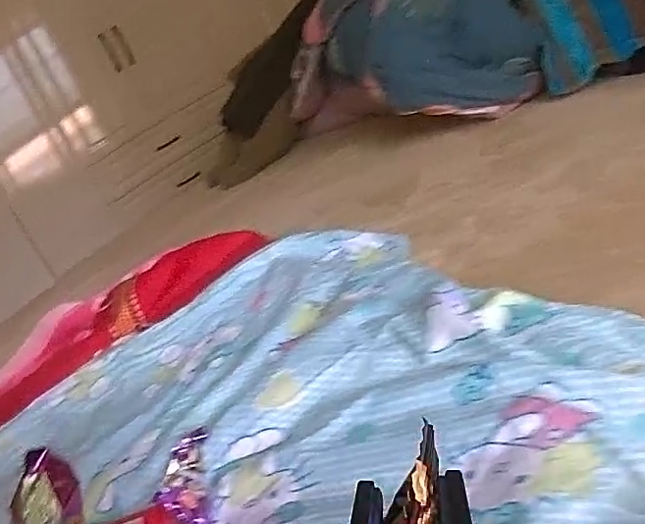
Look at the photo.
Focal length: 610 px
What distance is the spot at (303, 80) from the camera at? Around 154.2 centimetres
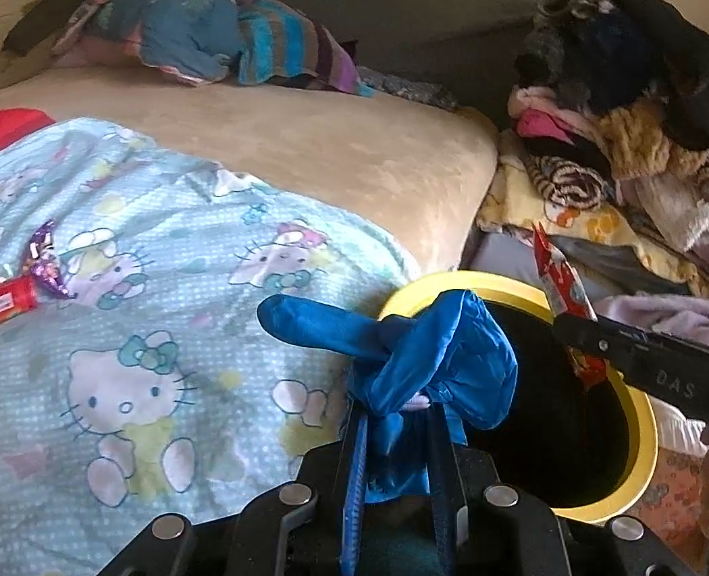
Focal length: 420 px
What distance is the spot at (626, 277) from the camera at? Around 91.2 centimetres
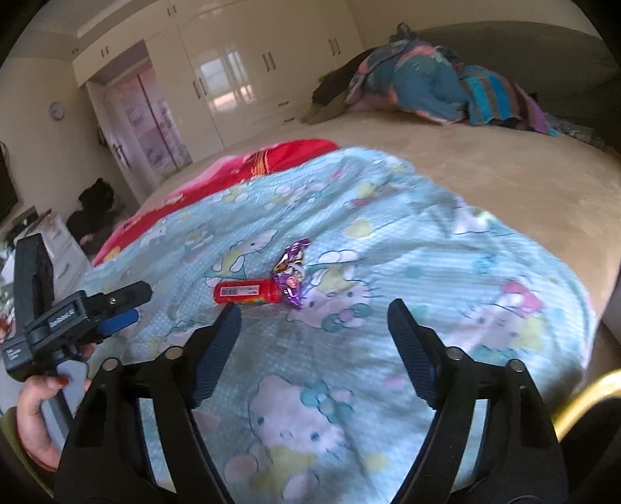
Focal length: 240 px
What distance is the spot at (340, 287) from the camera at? Around 26.0 centimetres
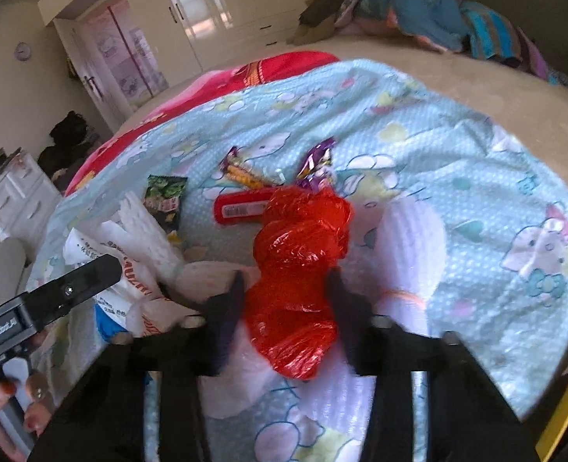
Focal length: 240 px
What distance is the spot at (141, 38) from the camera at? Around 198.0 centimetres
